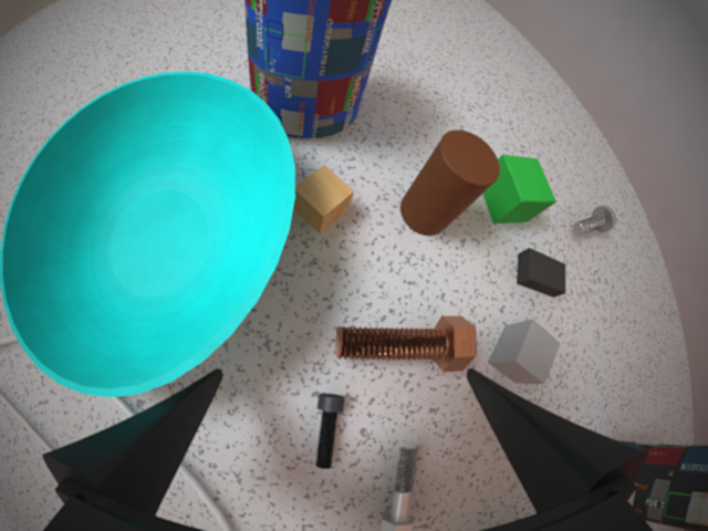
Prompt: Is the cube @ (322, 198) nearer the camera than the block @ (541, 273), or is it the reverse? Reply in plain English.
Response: the cube

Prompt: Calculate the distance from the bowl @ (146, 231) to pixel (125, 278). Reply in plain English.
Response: Around 2.8 cm.

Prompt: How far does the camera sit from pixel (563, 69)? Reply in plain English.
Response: 38.8 cm or so.

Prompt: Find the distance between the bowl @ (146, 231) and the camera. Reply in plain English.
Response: 14.2 cm, roughly.

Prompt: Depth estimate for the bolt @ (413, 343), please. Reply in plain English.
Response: I'd estimate 13.5 cm.

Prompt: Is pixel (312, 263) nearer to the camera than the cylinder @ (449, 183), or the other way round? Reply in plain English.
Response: It looks like the cylinder @ (449, 183) is nearer.

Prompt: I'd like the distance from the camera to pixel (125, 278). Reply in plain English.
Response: Close to 13.2 cm.

